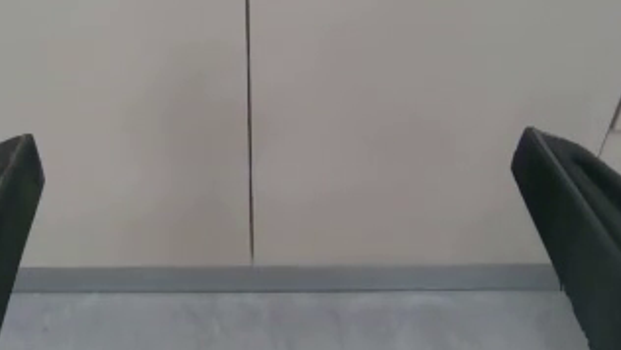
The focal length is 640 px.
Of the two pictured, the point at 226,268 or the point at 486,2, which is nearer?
the point at 486,2

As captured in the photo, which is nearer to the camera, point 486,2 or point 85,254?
point 486,2

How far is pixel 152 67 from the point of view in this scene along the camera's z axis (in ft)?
2.090

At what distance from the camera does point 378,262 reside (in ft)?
2.754

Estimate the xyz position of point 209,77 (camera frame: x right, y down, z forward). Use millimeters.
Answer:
(-105, -100, 648)

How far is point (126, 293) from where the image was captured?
36.26 inches

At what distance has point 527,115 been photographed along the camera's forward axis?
0.704 meters

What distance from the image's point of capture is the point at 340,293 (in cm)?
94.0

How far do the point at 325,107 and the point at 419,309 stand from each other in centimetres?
38.2

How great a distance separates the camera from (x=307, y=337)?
0.878 meters

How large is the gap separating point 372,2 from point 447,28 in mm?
79

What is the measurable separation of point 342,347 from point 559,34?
472 millimetres

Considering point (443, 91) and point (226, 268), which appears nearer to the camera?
point (443, 91)

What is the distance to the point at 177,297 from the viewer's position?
0.920m

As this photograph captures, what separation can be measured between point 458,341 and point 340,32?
0.475m

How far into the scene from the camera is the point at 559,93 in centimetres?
69.0

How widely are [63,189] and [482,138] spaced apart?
1.582 feet

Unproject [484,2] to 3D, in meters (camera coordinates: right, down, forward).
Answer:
(0.161, -0.161, 0.618)

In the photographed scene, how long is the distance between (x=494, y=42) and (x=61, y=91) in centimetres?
44.1

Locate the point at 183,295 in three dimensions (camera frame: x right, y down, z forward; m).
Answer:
(-0.188, 0.178, 0.924)

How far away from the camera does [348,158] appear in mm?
728
